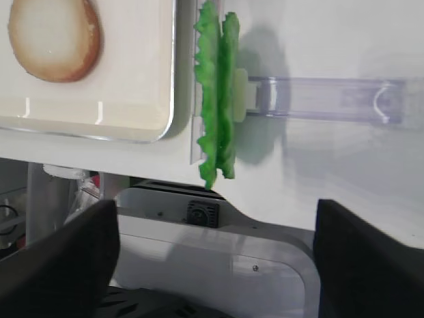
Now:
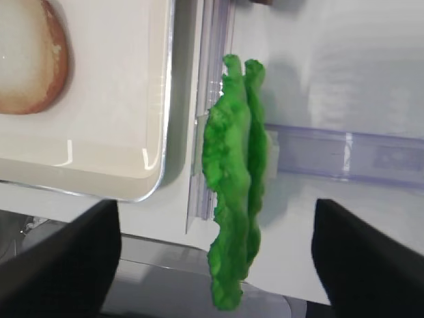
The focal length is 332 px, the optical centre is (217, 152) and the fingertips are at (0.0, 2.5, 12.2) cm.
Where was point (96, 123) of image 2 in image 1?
[121, 86]
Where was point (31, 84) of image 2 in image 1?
[71, 56]
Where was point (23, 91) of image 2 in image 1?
[66, 61]
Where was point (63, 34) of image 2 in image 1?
[95, 16]
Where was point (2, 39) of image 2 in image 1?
[51, 22]
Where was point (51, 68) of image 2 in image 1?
[87, 42]
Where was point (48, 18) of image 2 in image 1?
[85, 4]
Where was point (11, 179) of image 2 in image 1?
[58, 131]
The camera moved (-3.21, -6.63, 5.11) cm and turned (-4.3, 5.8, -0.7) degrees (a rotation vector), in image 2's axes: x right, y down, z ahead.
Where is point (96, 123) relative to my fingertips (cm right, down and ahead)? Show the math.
Same point in image 1: (121, 86)
Lens distortion: small
Without the rotation = (121, 86) rotated by (4.3, -5.8, 0.7) degrees = (82, 55)
Shift in y = 55 − 123 = -68 px
Pixels from centre = 55 − 152 = -97 px
Depth = (focal length × move down − pixels from centre × move ahead) / shift = (332 × (-6.63) − (-97) × 5.11) / (-68) = (-2201.16 − (-495.67)) / (-68) = -1705.49 / (-68) = 25.1 cm
Right of the camera = (x − centre x) × depth / focal length = (96 − 217) × 25.1 / 332 = -9.1 cm
Down from the camera = (y − centre y) × depth / focal length = (123 − 152) × 25.1 / 332 = -2.2 cm
Offset = (right, down, depth) − fingertips = (-9.1, -2.2, 25.1) − (0.0, 2.5, 12.2) = (-9.1, -4.7, 12.9) cm
Between the fingers? no
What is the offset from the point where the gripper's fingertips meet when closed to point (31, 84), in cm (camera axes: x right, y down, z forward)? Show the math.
Same point in image 1: (71, 56)
Lens distortion: small
Without the rotation = (71, 56) rotated by (4.3, -5.8, 0.7) degrees = (26, 20)
Shift in y = 20 − 84 = -64 px
Pixels from centre = 20 − 152 = -132 px
Depth = (focal length × move down − pixels from centre × move ahead) / shift = (332 × (-6.63) − (-132) × 5.11) / (-64) = (-2201.16 − (-674.52)) / (-64) = -1526.64 / (-64) = 23.9 cm
Right of the camera ≈ -13.3 cm
Down from the camera ≈ -4.8 cm
Offset = (right, down, depth) − fingertips = (-13.3, -4.8, 23.9) − (0.0, 2.5, 12.2) = (-13.3, -7.3, 11.7) cm
Between the fingers? no
